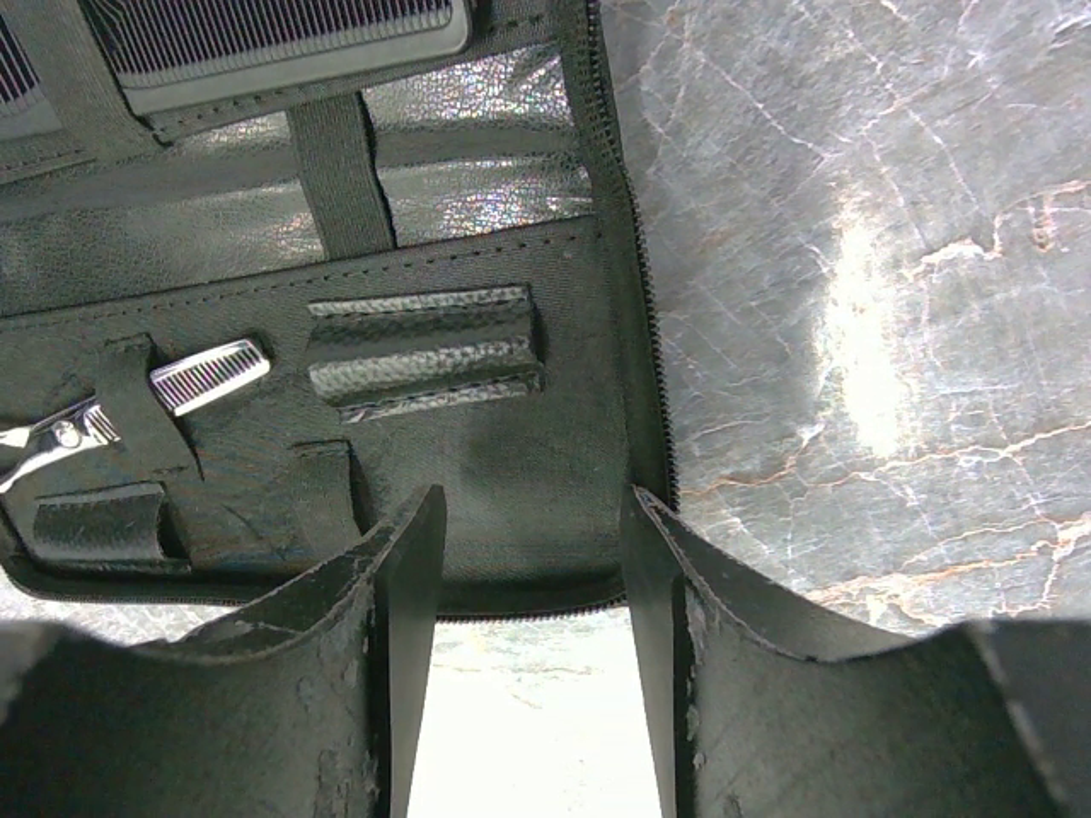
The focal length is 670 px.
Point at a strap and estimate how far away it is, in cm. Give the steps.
Position in the image: (331, 128)
Endpoints: (324, 99), (358, 255)
Apparent size = sqrt((358 - 324)**2 + (255 - 99)**2) = 160 px
Actual size ~ 3.2 cm
Distance = focal length * actual size / apparent size = 670 * 3.2 / 160 = 13.4 cm
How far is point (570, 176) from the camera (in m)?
0.130
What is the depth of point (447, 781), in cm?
21.0
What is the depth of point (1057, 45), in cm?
10.8
